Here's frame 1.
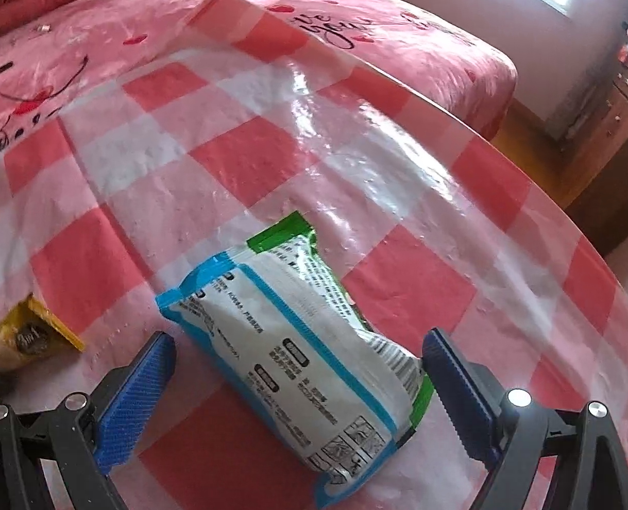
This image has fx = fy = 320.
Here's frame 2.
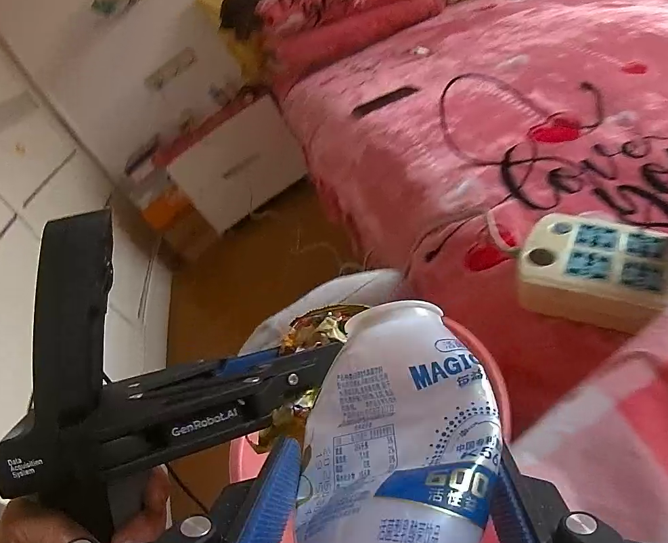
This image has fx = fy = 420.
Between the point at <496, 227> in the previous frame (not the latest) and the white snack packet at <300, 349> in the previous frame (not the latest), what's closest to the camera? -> the white snack packet at <300, 349> in the previous frame (not the latest)
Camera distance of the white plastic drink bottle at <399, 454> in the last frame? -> 96 millimetres
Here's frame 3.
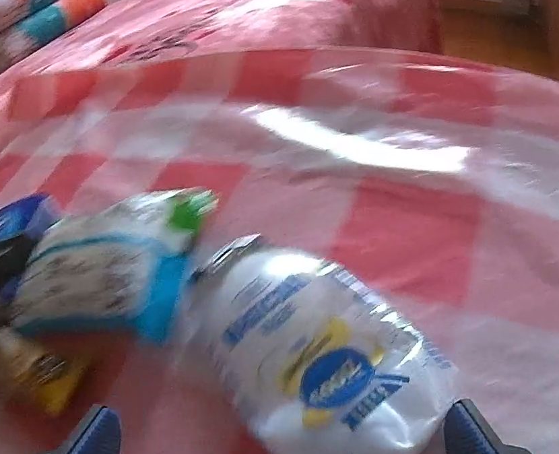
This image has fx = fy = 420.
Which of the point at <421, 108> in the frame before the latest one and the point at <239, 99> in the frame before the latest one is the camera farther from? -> the point at <239, 99> in the frame before the latest one
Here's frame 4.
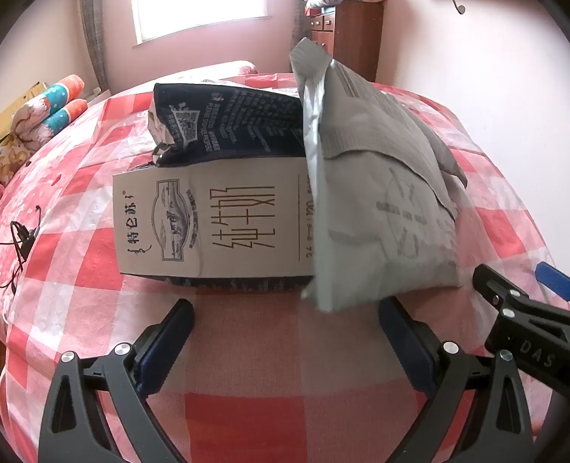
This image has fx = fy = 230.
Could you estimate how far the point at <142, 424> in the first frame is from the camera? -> 80 millimetres
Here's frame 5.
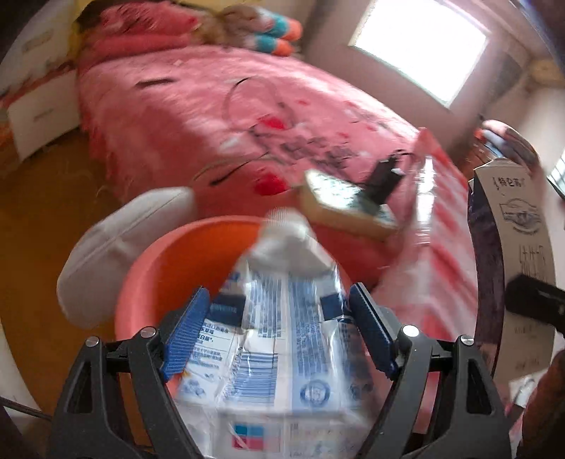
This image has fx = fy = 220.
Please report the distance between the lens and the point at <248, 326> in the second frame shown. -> 1320 millimetres
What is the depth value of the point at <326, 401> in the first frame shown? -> 87 millimetres
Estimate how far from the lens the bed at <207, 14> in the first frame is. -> 239 millimetres
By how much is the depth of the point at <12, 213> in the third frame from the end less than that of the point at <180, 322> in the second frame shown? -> 1375 millimetres
